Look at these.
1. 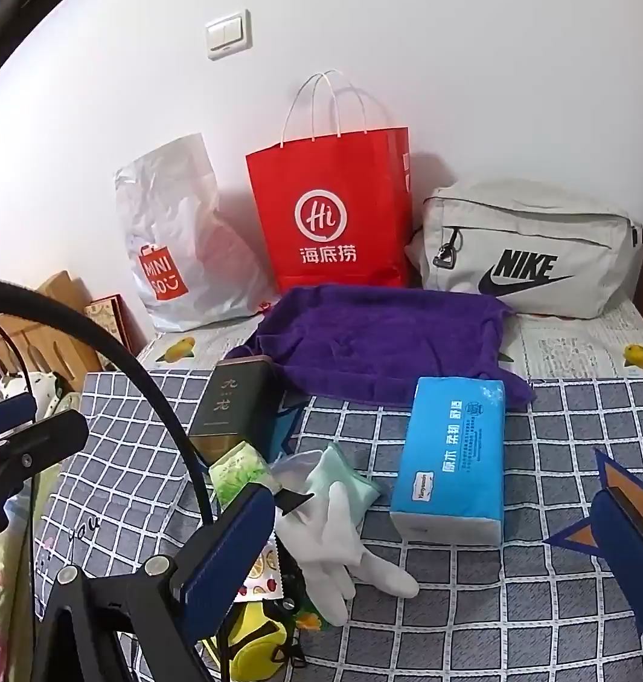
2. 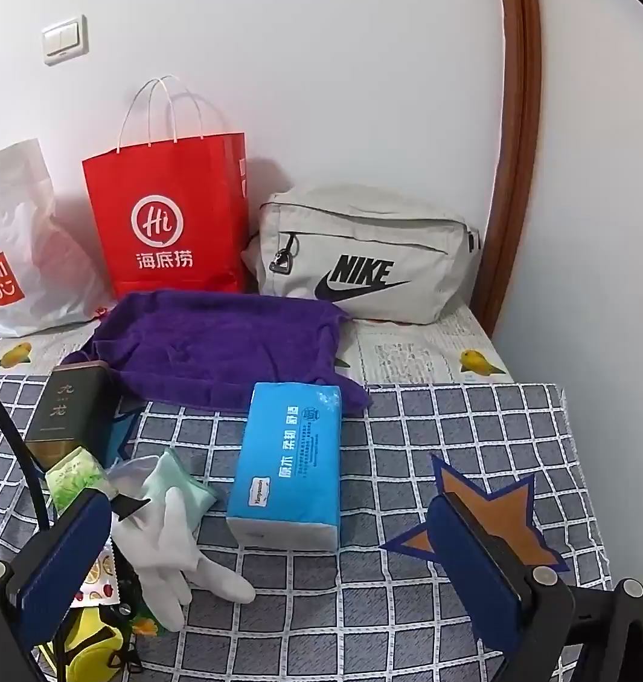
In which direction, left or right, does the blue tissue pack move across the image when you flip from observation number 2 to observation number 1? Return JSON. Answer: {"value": "right"}
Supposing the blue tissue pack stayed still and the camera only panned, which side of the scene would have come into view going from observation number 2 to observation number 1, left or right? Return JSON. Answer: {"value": "left"}
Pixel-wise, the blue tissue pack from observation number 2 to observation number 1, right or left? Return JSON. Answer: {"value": "right"}
